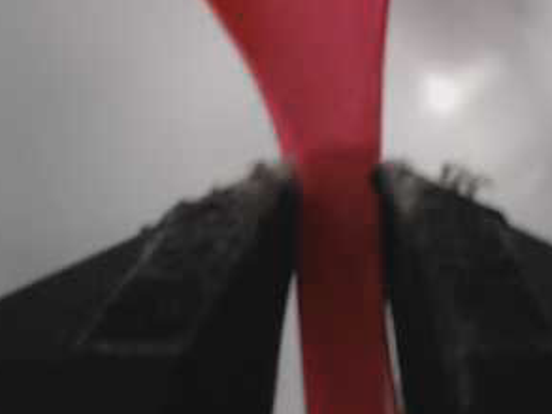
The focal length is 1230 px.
Can you tell how far pixel (430, 91) is from the camera in centimetres? Format: JSON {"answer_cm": 21.4}
Quick one: depth of pixel (243, 87) in centimetres? Format: JSON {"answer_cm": 22.3}
Please determine how far apart pixel (19, 64) and pixel (447, 104) are. Give it in centimetres. Format: JSON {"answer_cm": 7.4}
how far away is pixel (221, 108) from the camera in this shot
Give it in centimetres. Format: JSON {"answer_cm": 22.4}
